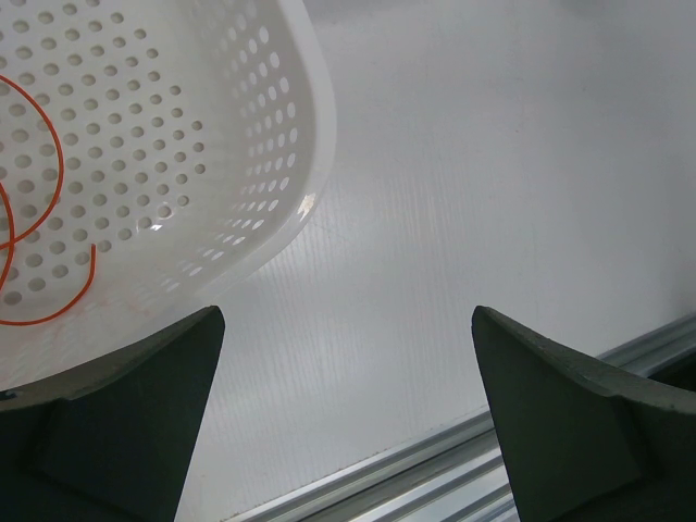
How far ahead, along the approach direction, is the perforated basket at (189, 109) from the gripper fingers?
The perforated basket lies ahead of the gripper tips, along the gripper axis, by 0.140 meters.
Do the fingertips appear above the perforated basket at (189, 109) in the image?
No.
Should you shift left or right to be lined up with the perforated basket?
The side of the gripper that the perforated basket is on is the left.
